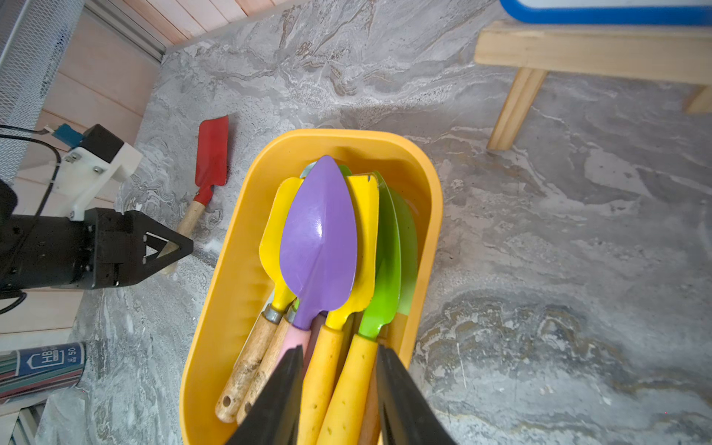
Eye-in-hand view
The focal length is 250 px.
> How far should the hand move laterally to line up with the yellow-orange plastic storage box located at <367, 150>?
0.7in right
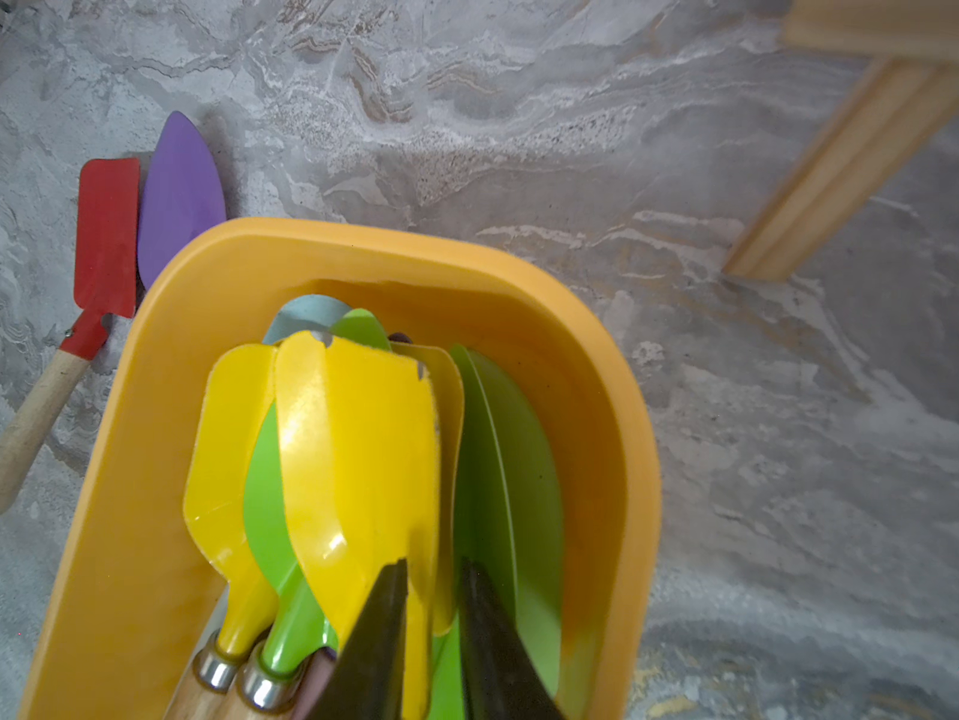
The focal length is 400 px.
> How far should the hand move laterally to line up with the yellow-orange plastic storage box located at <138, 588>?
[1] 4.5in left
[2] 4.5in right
1
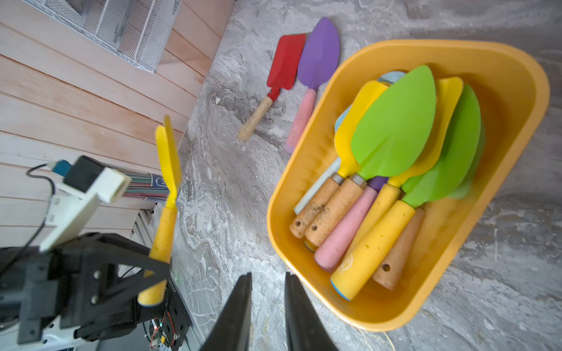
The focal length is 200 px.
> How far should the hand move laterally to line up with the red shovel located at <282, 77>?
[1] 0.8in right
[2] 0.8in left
1
